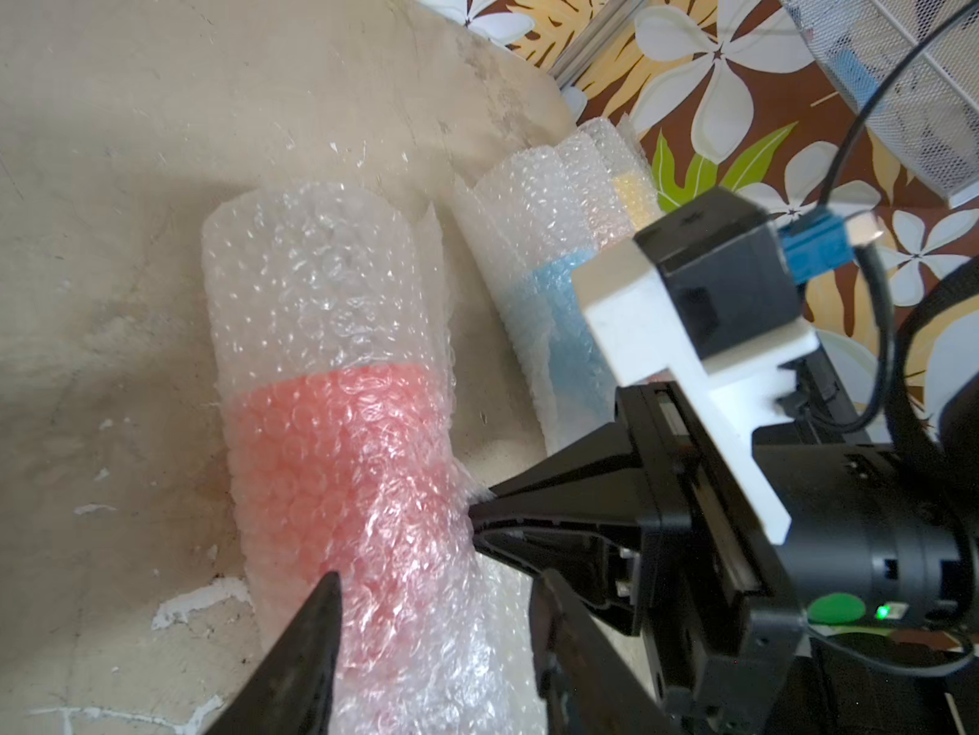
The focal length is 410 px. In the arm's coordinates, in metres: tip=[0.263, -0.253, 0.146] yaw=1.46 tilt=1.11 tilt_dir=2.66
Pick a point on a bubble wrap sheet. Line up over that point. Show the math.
Bubble wrap sheet: pixel (352, 488)
Where the gripper would land: (269, 604)
Gap right in the image ~ -0.003 m
Gap up in the image ~ 0.033 m
Image right, in the arm's axes = (cos(yaw), sin(yaw)) = (cos(1.46), sin(1.46)) = (0.111, 0.994)
Image up, in the arm's axes = (-sin(yaw), cos(yaw)) = (-0.994, 0.111)
Move = gap right * image right + gap up * image up = -0.003 * (0.111, 0.994) + 0.033 * (-0.994, 0.111) = (-0.033, 0.001) m
Goal = tip + move = (0.263, -0.253) + (-0.033, 0.001) = (0.230, -0.252) m
Distance to move = sqrt((-0.033)**2 + 0.001**2) = 0.033 m
Lined up before the move (within 0.02 m)? 0.033 >= 0.02, so no
